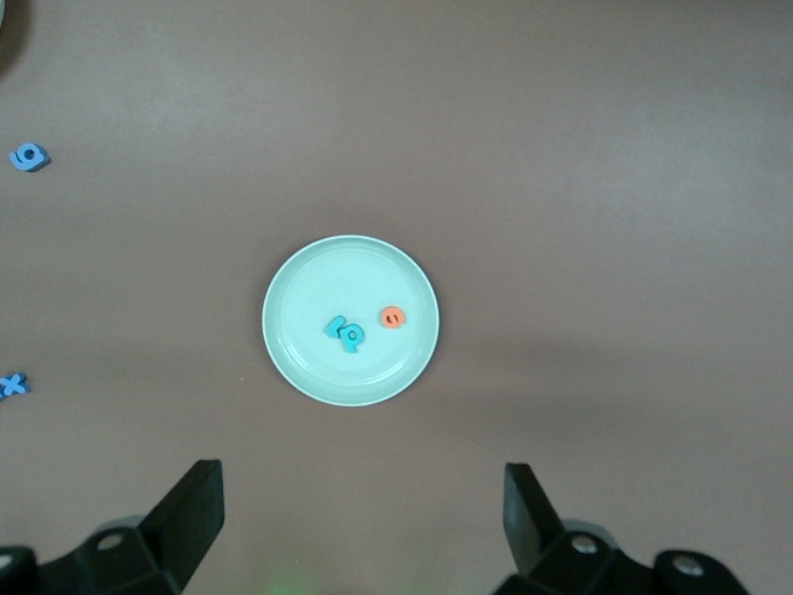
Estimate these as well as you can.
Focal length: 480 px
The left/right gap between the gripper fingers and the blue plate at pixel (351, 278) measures 4 cm left.
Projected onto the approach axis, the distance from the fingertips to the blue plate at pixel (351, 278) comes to 39 cm.
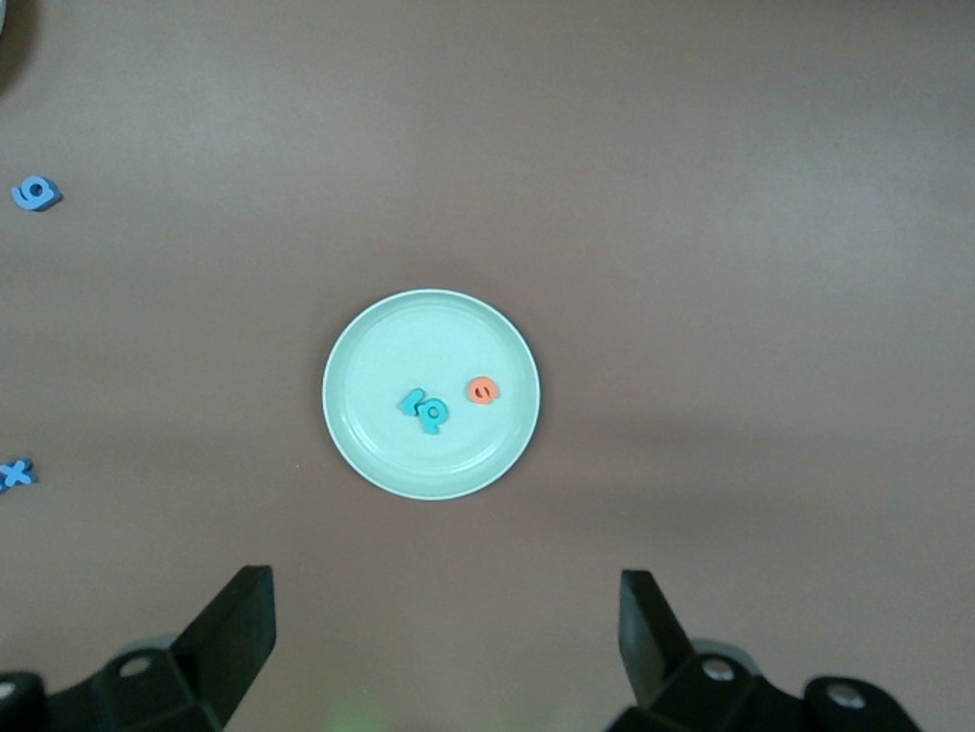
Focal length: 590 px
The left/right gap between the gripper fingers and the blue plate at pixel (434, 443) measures 4 cm left.
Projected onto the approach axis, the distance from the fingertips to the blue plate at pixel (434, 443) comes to 40 cm.
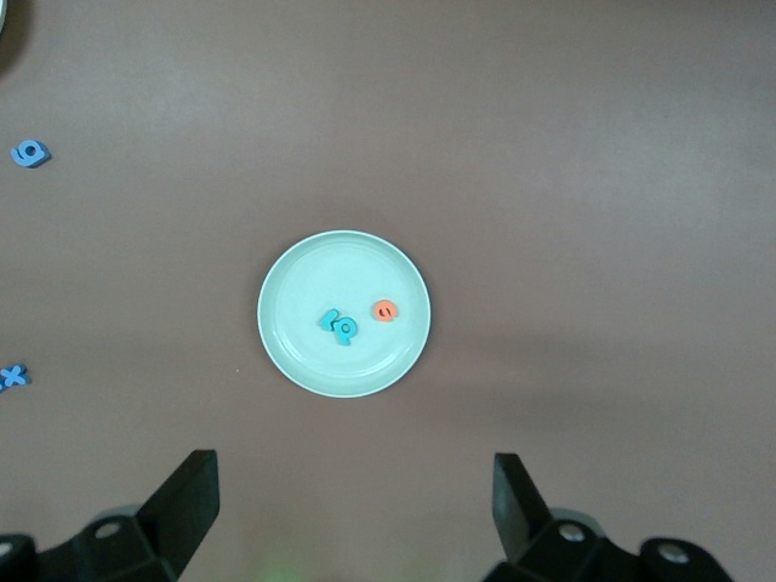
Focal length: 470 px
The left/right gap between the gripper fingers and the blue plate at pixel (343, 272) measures 4 cm left.
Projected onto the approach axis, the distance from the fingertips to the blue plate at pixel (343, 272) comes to 39 cm.
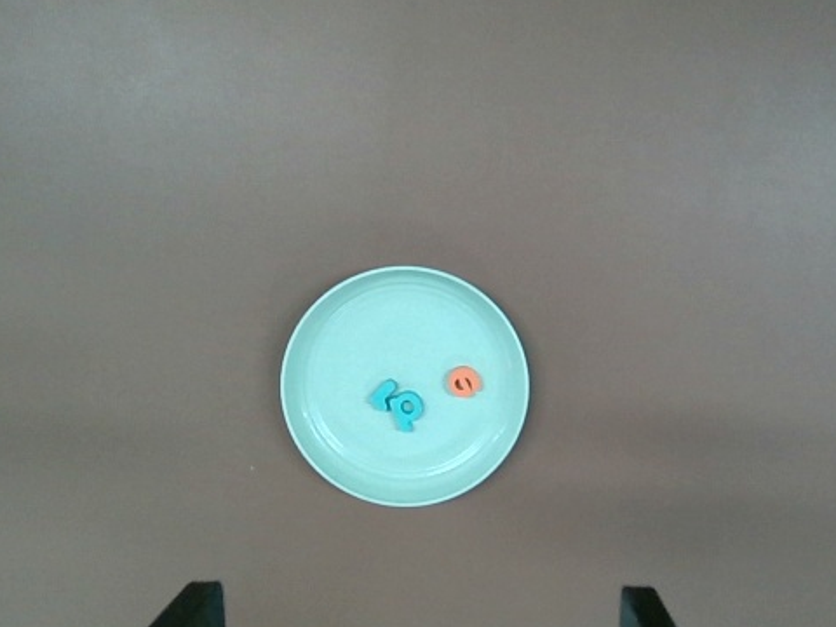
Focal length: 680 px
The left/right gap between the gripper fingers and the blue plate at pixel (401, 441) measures 5 cm left.
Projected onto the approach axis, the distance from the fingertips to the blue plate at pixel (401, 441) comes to 40 cm.
